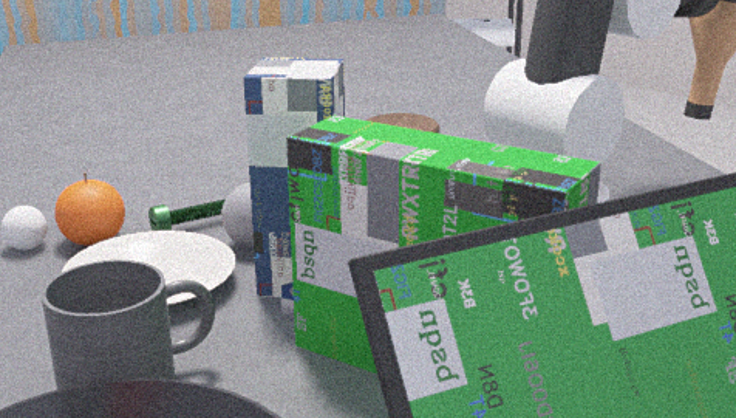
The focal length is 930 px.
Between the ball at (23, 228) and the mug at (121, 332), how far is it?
30.8cm

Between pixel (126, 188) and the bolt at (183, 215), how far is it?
15.2cm

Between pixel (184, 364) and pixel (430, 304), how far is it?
29.2cm

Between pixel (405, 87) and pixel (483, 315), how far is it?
95.9cm

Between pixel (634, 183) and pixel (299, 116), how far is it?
46.5cm

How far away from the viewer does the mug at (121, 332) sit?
60.7cm

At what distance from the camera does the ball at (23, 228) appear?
86.1cm

